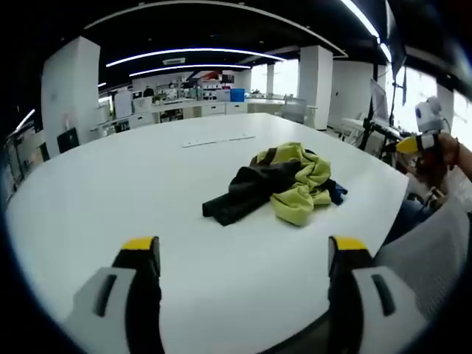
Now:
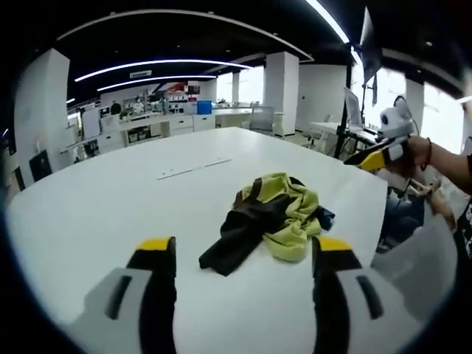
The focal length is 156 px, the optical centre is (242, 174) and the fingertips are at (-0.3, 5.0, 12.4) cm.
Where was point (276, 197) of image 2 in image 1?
[288, 161]
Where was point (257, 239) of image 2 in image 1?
[264, 198]
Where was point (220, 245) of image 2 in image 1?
[226, 196]
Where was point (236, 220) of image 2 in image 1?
[246, 175]
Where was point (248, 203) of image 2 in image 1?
[261, 166]
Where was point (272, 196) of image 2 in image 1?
[285, 161]
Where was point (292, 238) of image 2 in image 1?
[297, 199]
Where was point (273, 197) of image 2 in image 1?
[285, 161]
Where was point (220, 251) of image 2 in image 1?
[226, 201]
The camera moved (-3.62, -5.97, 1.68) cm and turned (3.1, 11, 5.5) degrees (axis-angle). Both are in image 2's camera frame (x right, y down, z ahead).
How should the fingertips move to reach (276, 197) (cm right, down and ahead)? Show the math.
Match in image 1: (288, 161)
Lens distortion: small
With the camera's turn undone = (288, 161) rotated by (-3.1, -11, -5.5) degrees = (256, 167)
Parallax in y = 167 − 197 = -30 px
Pixels from centre = 167 − 174 = -7 px
Depth = (focal length × move down − pixels from centre × move ahead) / parallax = (156 × (-5.97) − (-7) × 1.68) / (-30) = (-931.32 − (-11.76)) / (-30) = -919.56 / (-30) = 30.7 cm
Right of the camera ≈ 6.8 cm
Down from the camera ≈ 4.6 cm
Offset = (right, down, depth) − fingertips = (6.8, 4.6, 30.7) − (-0.3, 5.0, 12.4) = (7.1, -0.4, 18.3) cm
If I closed now, would that point be between the fingertips? no
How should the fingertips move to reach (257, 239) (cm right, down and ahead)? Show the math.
Match in image 1: (264, 198)
Lens distortion: too large to triangulate
Depth by eye ≈ 26.4 cm
Right of the camera ≈ 2.7 cm
Down from the camera ≈ 11.7 cm
Offset = (right, down, depth) − fingertips = (2.7, 11.7, 26.4) − (-0.3, 5.0, 12.4) = (3.0, 6.7, 14.0) cm
If I closed now, would that point be between the fingertips? no
